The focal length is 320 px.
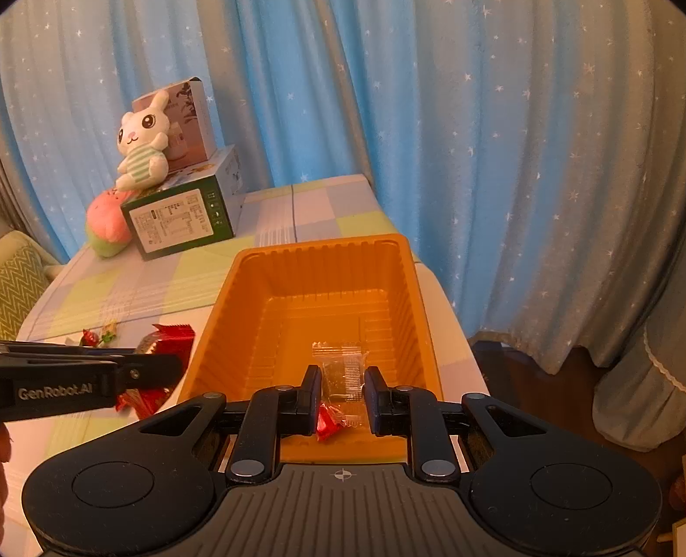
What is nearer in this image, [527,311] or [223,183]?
[223,183]

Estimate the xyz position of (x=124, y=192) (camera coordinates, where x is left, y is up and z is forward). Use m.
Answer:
(0.491, 0.201, 0.601)

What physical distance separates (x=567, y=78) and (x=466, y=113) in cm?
30.6

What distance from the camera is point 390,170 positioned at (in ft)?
2.663

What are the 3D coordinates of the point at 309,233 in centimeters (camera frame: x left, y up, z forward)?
(5.7, 7.8, 55.9)

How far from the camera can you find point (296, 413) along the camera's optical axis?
87mm

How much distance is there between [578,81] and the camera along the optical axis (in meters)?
0.541

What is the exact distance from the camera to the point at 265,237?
0.565 meters

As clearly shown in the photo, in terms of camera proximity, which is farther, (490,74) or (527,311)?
(527,311)

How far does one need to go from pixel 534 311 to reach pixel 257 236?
97.1cm

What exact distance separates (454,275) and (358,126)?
512 mm

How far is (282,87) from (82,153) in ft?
2.584

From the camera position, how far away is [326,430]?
26.0cm

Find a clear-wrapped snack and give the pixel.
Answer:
[341, 369]

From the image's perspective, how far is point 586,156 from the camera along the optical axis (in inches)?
25.37

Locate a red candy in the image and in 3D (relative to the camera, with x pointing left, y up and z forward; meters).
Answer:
(328,424), at (0.012, -0.126, 0.263)

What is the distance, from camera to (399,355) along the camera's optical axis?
31.5 cm

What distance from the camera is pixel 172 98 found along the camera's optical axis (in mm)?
518

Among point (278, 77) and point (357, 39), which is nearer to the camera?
point (357, 39)
